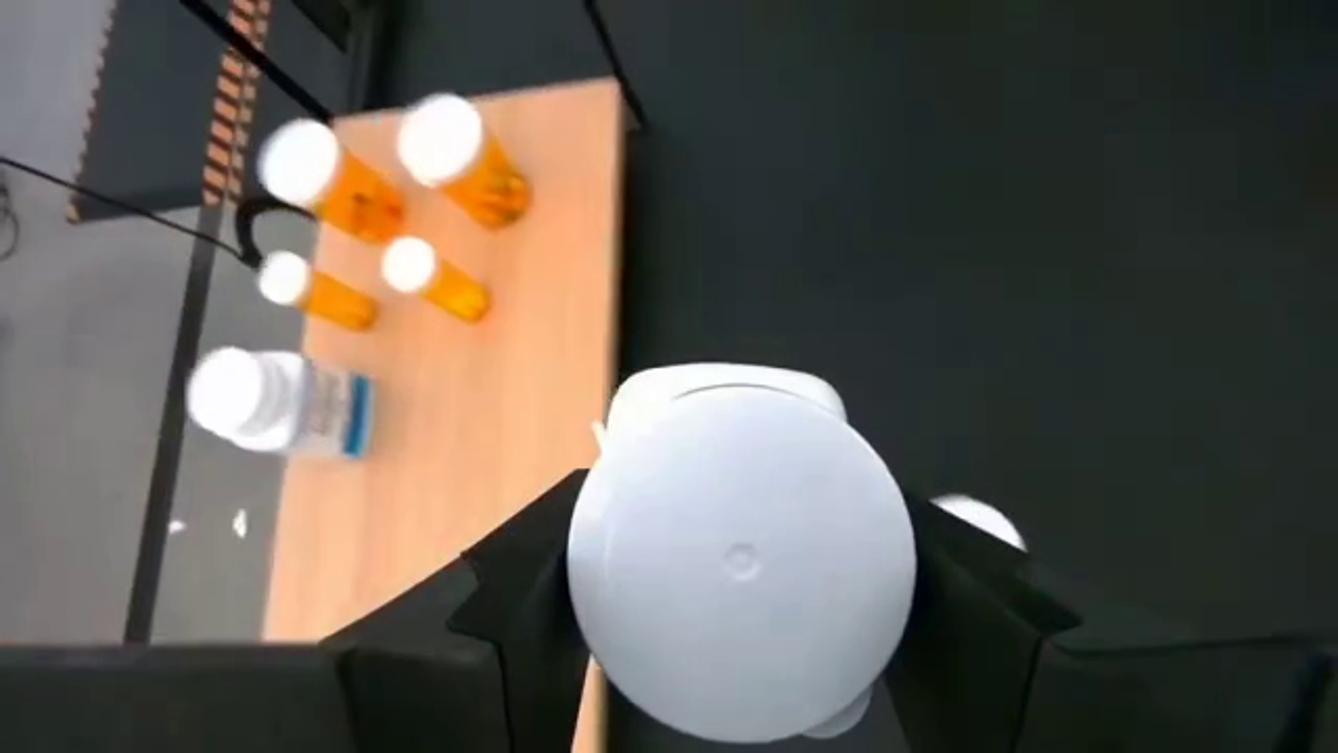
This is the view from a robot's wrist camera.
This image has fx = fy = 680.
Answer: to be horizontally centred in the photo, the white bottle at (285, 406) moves right.
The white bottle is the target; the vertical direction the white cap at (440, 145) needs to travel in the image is down.
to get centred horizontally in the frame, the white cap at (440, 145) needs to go right.
